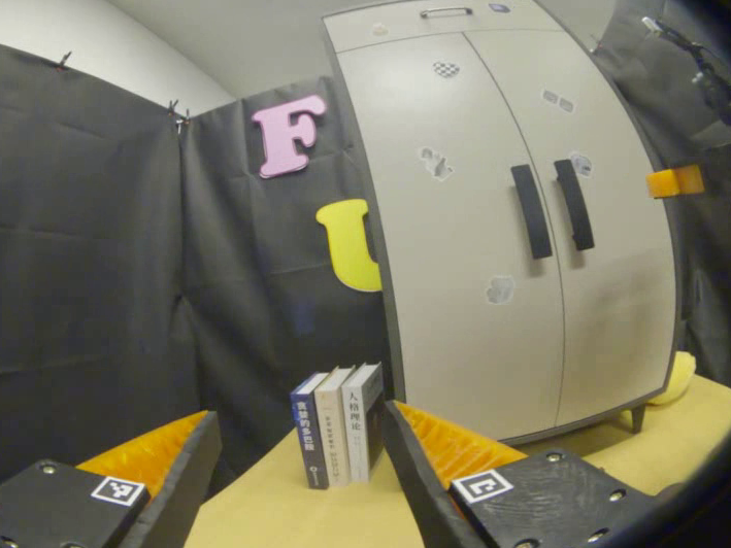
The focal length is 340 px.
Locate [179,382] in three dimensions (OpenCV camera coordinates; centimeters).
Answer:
(-62.2, 44.9, 96.0)

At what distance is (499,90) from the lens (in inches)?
17.07

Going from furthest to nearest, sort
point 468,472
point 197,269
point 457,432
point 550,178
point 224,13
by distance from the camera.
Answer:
1. point 224,13
2. point 197,269
3. point 550,178
4. point 457,432
5. point 468,472

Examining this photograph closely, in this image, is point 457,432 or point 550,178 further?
point 550,178

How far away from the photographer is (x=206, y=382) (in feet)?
3.605

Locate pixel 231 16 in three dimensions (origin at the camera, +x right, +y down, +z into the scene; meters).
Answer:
(-0.814, -2.048, 1.482)

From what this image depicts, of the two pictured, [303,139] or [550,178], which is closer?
[550,178]

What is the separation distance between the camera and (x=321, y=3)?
1.544 meters

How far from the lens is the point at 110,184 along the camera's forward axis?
757mm

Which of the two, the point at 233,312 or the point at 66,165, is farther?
the point at 233,312

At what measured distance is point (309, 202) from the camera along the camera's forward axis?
110.9 centimetres

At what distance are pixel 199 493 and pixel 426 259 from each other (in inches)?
17.37

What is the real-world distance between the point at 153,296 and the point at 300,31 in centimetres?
239.4

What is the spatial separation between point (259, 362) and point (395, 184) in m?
0.922

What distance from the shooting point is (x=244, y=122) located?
3.614ft

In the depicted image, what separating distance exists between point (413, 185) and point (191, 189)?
98.1cm

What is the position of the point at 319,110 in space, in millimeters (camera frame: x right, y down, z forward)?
(-152, -708, 1110)

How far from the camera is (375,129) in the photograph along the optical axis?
0.501 meters

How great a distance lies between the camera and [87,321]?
64.2cm

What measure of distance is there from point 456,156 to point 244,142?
95.2cm

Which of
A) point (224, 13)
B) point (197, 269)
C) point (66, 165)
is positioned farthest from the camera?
point (224, 13)

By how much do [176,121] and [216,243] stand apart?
0.680 meters

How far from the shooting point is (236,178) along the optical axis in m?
1.113
